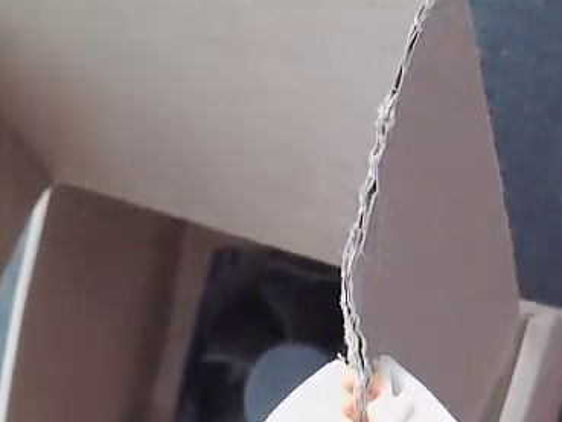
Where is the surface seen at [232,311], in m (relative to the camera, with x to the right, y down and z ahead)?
(-0.018, 0.037, 0.312)

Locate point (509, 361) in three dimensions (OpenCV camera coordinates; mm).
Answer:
(58, 39, 207)

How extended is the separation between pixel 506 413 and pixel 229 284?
0.447ft

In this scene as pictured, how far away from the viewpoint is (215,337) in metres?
0.31

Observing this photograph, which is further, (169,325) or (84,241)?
(169,325)

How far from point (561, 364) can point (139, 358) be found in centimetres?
17.3

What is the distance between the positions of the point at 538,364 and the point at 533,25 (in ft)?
0.51

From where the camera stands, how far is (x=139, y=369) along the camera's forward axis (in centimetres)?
33.8

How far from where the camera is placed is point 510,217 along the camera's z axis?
0.30 m

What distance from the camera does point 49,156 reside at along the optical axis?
0.26 meters

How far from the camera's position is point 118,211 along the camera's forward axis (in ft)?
1.01

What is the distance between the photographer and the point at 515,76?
12.01 inches

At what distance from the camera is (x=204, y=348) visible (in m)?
0.32

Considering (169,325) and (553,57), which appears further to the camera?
(169,325)

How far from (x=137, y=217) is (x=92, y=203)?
0.03 meters

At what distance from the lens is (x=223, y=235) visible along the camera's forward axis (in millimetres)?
340

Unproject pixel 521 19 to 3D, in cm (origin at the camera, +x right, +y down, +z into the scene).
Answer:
(9.2, -7.5, 30.7)

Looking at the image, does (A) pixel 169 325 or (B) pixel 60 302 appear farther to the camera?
(A) pixel 169 325

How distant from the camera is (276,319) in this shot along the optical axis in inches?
11.91

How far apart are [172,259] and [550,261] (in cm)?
15.2
